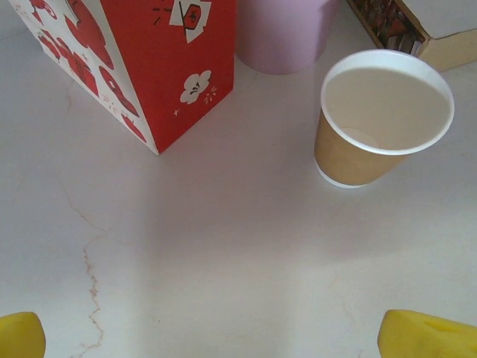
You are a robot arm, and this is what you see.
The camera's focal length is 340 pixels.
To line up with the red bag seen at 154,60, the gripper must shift left.
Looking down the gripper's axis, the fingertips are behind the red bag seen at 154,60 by 18.6 centimeters.
